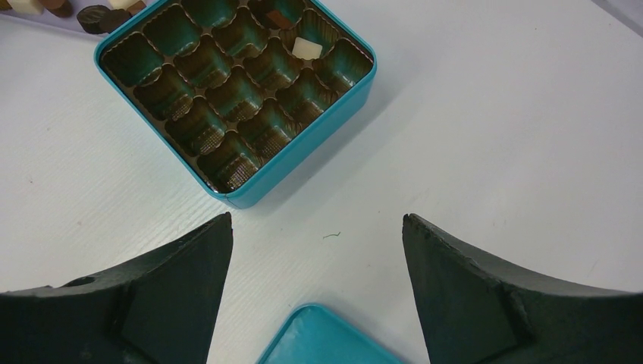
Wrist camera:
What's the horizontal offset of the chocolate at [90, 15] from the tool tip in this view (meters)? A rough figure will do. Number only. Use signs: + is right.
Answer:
-0.23
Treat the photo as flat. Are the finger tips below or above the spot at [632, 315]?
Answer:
above
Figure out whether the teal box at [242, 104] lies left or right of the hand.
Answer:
left
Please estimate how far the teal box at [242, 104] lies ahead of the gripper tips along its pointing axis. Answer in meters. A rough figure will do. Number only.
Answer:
0.18
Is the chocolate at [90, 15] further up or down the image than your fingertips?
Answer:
up
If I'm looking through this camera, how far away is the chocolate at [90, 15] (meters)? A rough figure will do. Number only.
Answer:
0.33
